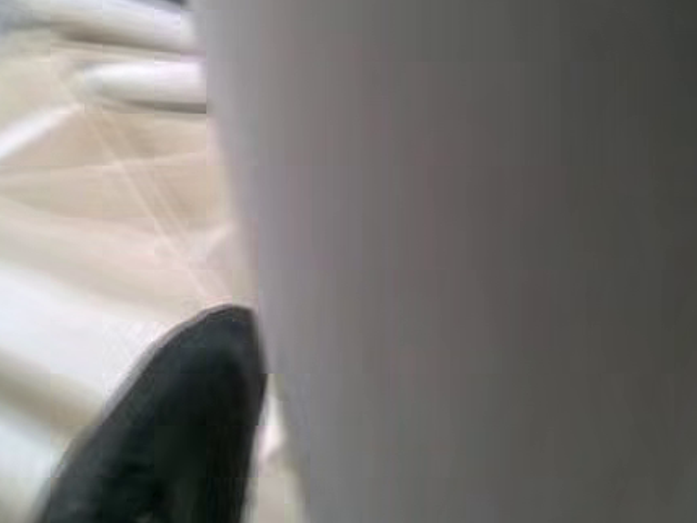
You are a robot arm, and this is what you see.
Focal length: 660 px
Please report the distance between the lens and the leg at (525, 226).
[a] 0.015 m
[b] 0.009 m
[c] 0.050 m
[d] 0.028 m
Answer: [c] 0.050 m
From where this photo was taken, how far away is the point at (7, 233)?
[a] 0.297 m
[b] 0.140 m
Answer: [a] 0.297 m
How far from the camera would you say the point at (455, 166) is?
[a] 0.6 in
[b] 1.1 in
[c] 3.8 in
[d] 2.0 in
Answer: [d] 2.0 in
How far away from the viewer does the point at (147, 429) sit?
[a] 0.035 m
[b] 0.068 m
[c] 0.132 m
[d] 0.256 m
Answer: [b] 0.068 m
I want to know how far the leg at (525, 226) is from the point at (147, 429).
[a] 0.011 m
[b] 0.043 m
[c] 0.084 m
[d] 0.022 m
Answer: [b] 0.043 m
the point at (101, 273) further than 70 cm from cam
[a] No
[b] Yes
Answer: [a] No
